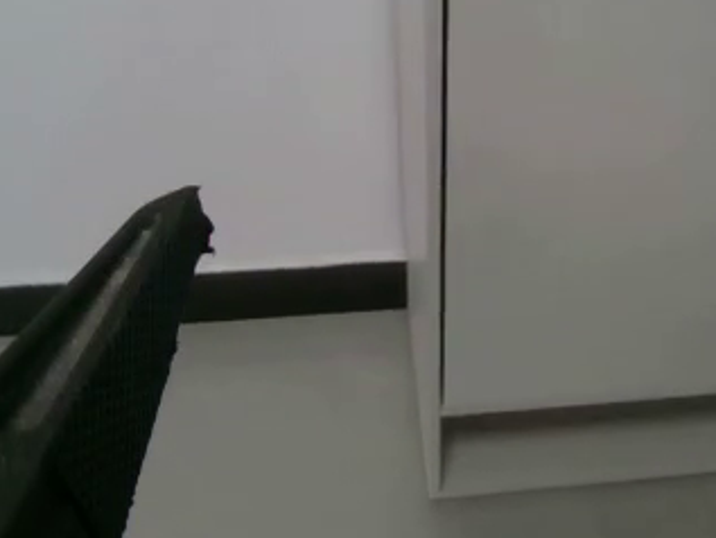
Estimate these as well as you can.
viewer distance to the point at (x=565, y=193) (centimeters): 43.8
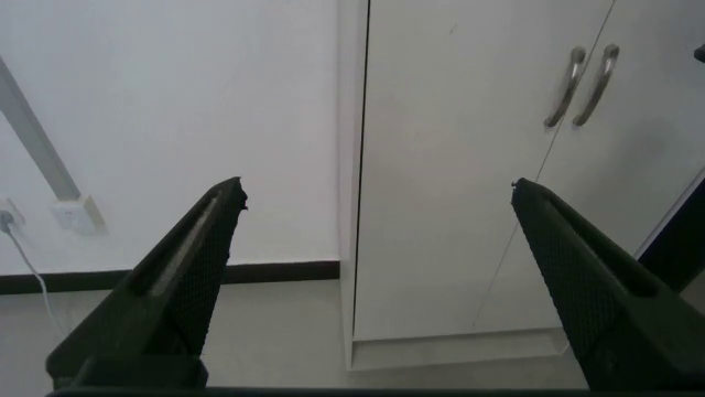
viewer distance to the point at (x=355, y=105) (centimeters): 36.5
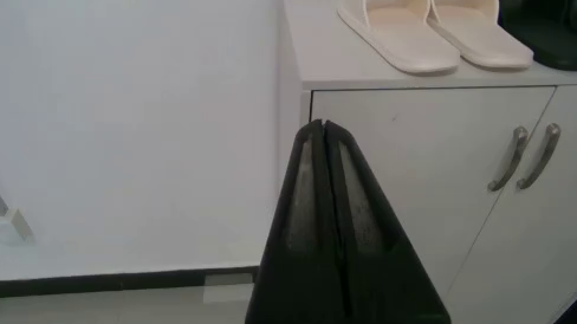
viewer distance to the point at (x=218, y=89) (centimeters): 62.1
